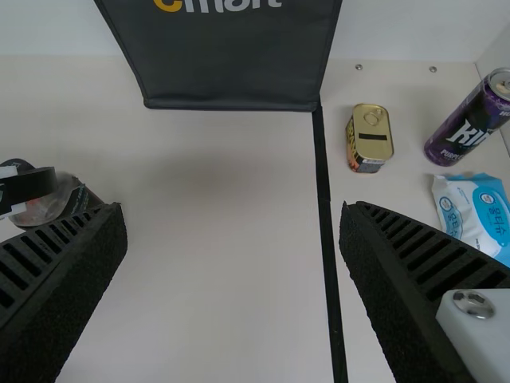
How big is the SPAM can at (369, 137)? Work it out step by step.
Actual span ≈ 10.8 cm
Opposite edges: (368, 104), (371, 173)
Span in the image = √((371 − 368)² + (173 − 104)²) = 69 px
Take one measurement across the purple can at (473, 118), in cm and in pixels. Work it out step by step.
Actual span ≈ 5.3 cm
Opposite edges: (461, 105), (489, 134)
Span in the image = √((489 − 461)² + (134 − 105)²) = 40 px
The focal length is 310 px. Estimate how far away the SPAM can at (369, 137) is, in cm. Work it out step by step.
Distance = focal length × actual span / span in the image = 310 × 10.8 / 69 = 48.5 cm
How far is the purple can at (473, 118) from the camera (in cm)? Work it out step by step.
Distance = focal length × actual span / span in the image = 310 × 5.3 / 40 = 41.1 cm
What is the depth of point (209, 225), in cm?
45.1
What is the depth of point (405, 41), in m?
0.566
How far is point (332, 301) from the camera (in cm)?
41.1
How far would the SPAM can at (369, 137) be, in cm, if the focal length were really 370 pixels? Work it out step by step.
Distance = focal length × actual span / span in the image = 370 × 10.8 / 69 = 57.9 cm
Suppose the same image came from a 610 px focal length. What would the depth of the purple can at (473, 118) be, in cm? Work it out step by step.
Distance = focal length × actual span / span in the image = 610 × 5.3 / 40 = 80.8 cm
